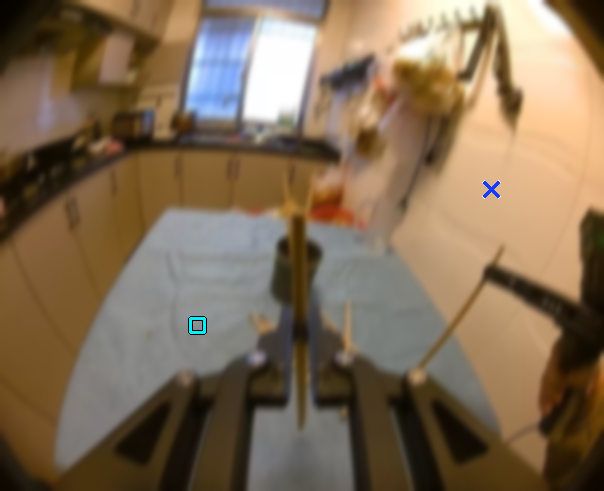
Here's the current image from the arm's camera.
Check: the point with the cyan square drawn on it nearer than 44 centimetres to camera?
yep

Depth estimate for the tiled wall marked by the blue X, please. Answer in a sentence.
The tiled wall marked by the blue X sits about 43.4 centimetres away.

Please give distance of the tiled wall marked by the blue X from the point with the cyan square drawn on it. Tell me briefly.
Roughly 72.0 centimetres in a straight line.

